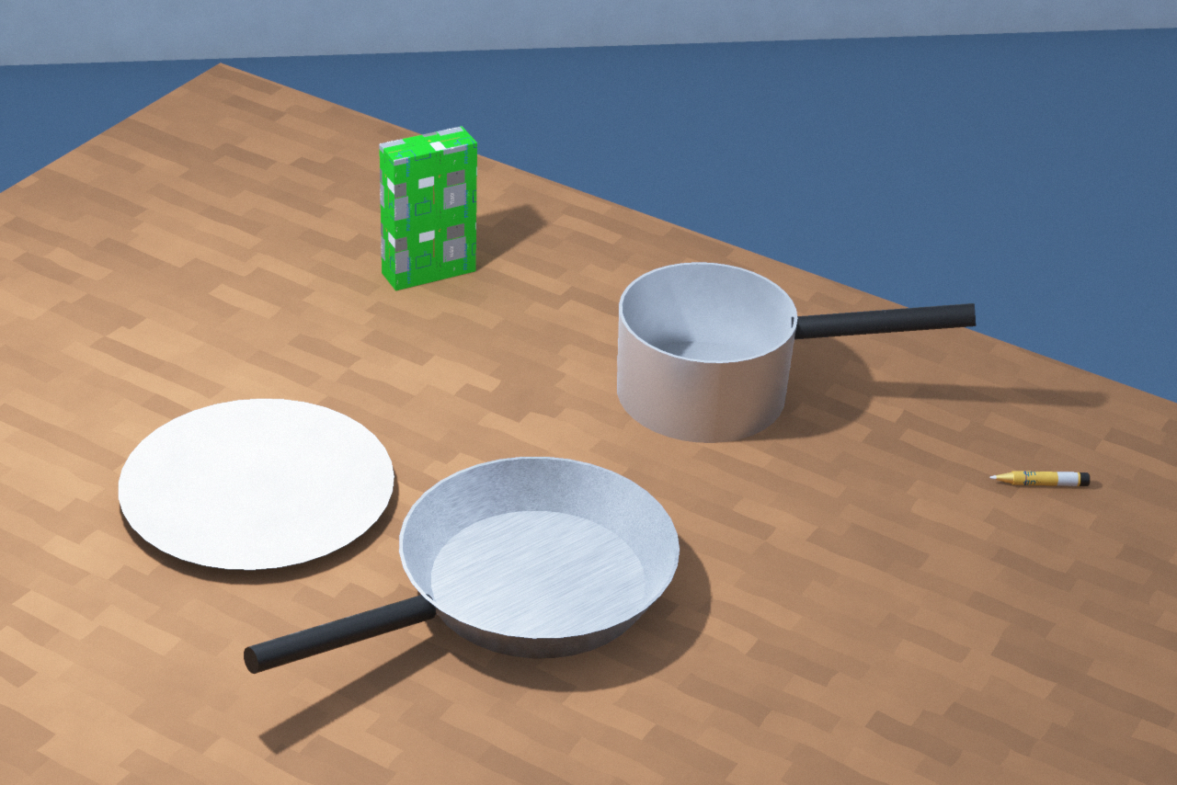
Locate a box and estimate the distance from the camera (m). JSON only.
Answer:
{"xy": [428, 207], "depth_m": 2.214}

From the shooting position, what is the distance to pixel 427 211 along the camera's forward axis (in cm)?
221.6

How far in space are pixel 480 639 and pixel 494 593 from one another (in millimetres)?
76

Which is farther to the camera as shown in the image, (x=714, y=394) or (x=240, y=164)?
(x=240, y=164)

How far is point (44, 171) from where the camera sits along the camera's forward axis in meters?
2.417

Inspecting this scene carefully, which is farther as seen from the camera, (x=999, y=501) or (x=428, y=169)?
(x=428, y=169)

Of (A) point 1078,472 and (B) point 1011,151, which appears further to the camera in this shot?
(B) point 1011,151

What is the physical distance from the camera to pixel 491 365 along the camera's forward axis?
7.072ft

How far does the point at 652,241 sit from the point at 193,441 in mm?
584

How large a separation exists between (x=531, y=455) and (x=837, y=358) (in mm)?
349

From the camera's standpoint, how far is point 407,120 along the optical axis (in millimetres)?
4083

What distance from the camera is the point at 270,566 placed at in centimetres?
187.7

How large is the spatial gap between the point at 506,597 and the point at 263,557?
0.701 ft

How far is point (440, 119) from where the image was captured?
4.091 metres

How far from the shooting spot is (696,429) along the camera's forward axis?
2.059 m

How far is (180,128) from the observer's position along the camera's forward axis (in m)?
2.506

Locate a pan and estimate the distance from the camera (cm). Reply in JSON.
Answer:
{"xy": [517, 563], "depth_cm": 191.1}

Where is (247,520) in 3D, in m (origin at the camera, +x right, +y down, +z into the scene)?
(-0.303, 0.114, 1.943)

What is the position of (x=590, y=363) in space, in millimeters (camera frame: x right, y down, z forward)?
(2, -29, 2165)
